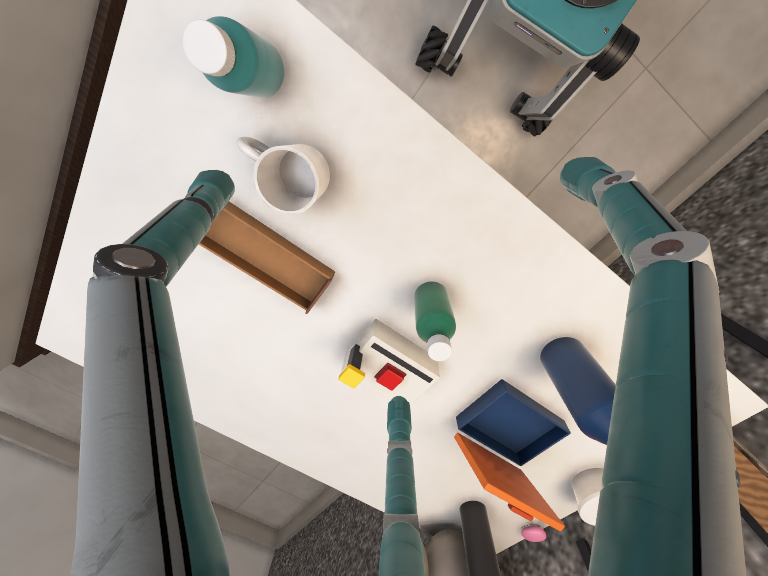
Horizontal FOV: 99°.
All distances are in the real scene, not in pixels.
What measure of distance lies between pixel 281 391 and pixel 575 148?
1.118 meters

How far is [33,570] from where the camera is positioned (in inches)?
58.43

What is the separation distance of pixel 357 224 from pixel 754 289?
2.968ft

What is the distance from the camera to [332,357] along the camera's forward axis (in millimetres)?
568

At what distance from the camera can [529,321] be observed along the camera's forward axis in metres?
0.515

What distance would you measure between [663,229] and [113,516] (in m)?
0.120

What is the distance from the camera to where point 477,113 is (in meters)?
1.019

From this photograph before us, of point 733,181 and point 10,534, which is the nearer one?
point 733,181

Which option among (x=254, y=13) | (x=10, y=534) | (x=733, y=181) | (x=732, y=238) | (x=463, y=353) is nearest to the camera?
(x=254, y=13)

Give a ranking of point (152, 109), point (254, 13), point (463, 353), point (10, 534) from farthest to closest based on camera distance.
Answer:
point (10, 534), point (463, 353), point (152, 109), point (254, 13)

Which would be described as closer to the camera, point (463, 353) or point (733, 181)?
point (463, 353)

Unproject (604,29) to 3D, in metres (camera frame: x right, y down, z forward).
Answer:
(0.404, -0.474, 0.600)

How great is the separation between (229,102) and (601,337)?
24.76 inches

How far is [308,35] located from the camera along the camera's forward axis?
1.200ft

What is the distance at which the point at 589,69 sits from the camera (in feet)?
2.302

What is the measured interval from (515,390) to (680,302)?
56.0cm

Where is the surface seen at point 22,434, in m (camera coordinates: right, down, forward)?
(-1.932, 0.783, 1.748)

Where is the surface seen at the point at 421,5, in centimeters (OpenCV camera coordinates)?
(10.4, -78.5, 90.9)

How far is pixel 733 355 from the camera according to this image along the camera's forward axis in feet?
2.266

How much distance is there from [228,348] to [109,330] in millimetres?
563

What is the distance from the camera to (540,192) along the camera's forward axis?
1114mm

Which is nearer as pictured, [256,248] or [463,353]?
[256,248]

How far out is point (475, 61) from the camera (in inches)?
37.78
